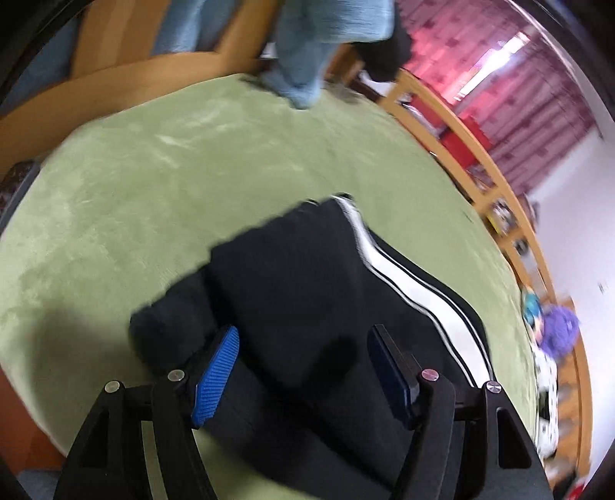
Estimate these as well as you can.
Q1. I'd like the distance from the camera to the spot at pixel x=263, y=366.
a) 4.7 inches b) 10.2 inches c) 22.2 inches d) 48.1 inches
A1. a)

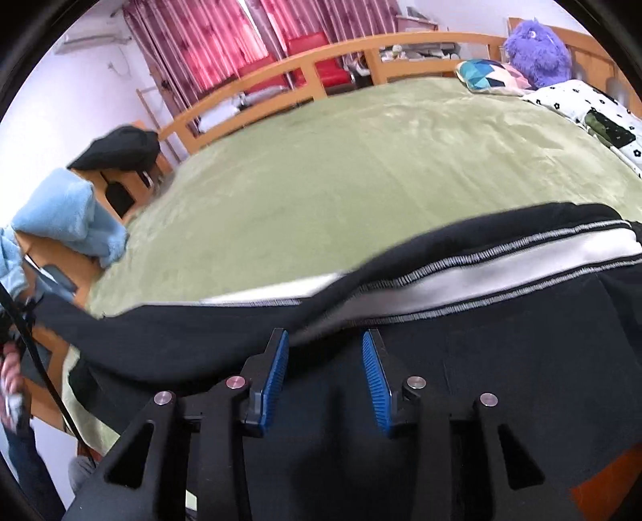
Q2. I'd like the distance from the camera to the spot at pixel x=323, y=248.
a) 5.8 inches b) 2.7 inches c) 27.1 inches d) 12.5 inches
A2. d)

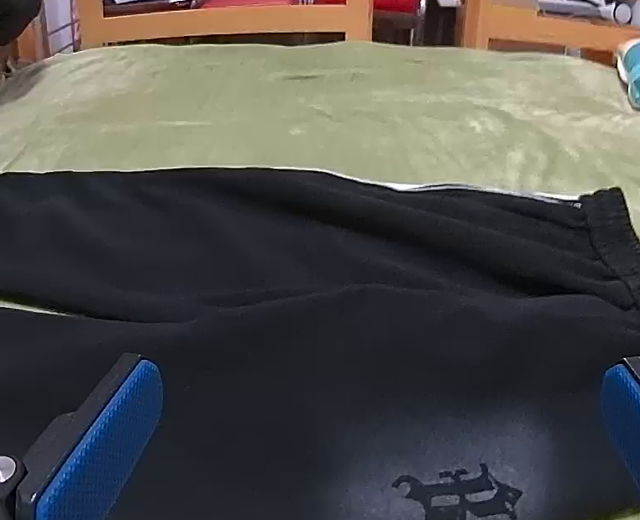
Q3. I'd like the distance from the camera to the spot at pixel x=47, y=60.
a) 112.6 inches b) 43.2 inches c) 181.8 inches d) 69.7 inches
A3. b)

